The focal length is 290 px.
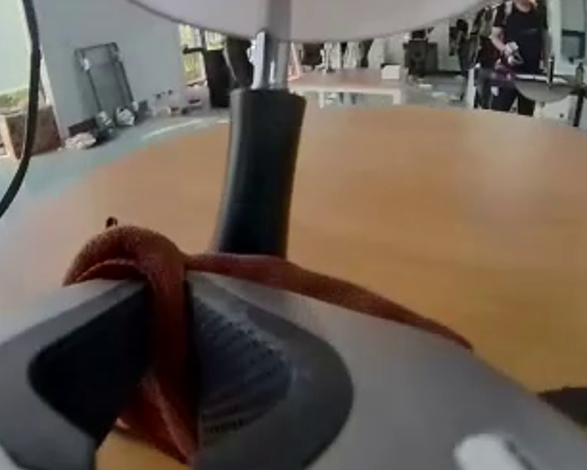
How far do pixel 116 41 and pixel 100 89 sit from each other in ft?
2.260

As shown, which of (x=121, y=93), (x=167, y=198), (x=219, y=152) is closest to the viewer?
(x=167, y=198)

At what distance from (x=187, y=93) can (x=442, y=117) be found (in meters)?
4.319

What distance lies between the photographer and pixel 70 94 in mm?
2349

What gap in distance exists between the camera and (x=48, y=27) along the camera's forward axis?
5.808 ft

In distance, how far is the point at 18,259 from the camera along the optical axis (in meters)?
0.191

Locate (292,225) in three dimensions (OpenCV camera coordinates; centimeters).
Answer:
(-0.1, -0.8, 26.9)

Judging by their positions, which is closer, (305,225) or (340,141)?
(305,225)

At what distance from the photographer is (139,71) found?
3.013 metres

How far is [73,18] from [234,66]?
205.7 centimetres

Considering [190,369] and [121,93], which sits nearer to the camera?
[190,369]

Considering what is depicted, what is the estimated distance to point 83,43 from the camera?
7.206 ft

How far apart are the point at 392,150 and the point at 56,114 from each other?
3529 mm

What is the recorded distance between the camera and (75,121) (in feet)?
8.356

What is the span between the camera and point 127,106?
300.3cm

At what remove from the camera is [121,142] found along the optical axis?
246.4 centimetres

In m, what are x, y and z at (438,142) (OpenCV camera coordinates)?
(0.213, -0.116, 0.420)

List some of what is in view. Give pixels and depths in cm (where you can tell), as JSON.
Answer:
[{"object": "dark stem", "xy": [254, 167]}, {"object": "reddish-brown cloth", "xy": [171, 307], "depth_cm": 10.1}]
